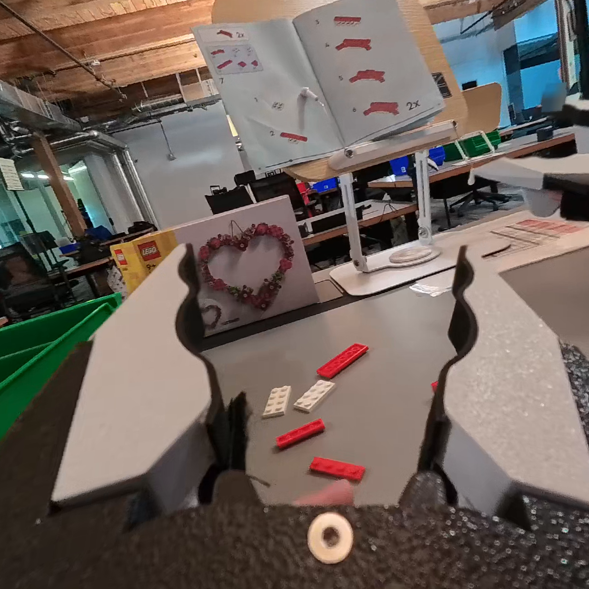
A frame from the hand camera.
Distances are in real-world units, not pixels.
spatial distance the spot at (1, 472) to the spot at (268, 54) ... 46cm
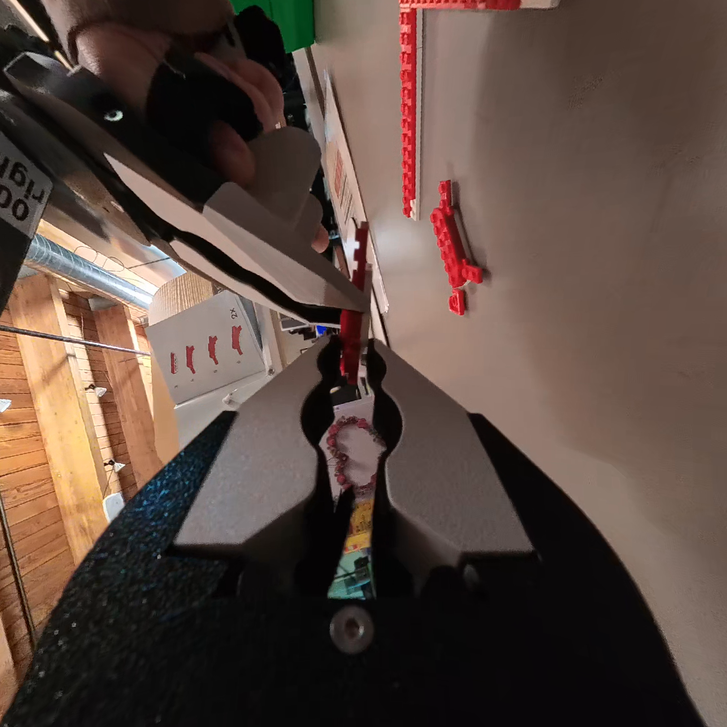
spatial distance the spot at (278, 136) to the spot at (569, 520) ... 16cm
